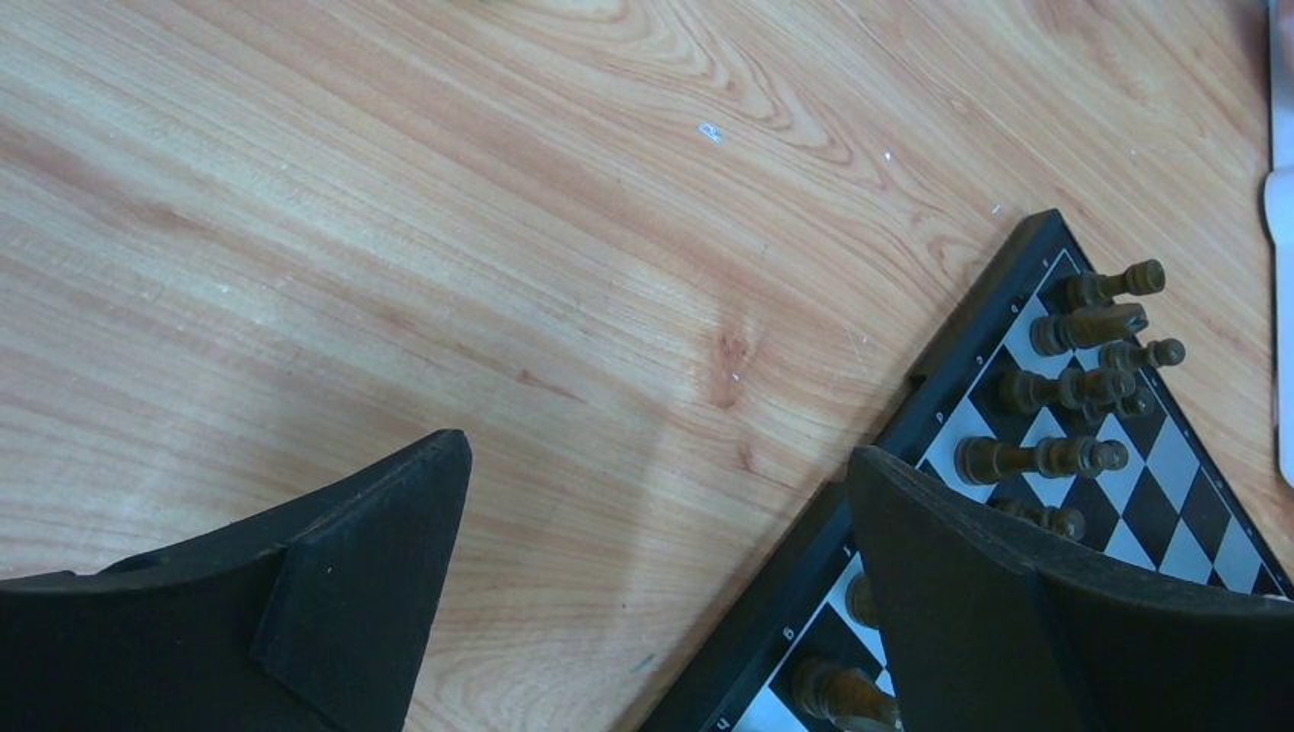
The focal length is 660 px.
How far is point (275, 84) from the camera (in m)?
0.167
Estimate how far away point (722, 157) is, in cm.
22.5
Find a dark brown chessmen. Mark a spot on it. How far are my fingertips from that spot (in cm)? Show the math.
Where the fingertips would meet: pixel (655, 455), depth ≈ 14.9 cm
Dark brown chessmen: pixel (1055, 455), depth ≈ 22.4 cm
Ahead = object depth − fingertip depth = 22.4 − 14.9 = 7.5 cm
Right of the fingertips ≈ 13.7 cm
Down from the fingertips ≈ 1.0 cm
Distance = √(ahead² + right² + down²) = √(7.5² + 13.7² + 1.0²) = 15.7 cm
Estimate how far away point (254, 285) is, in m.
0.159
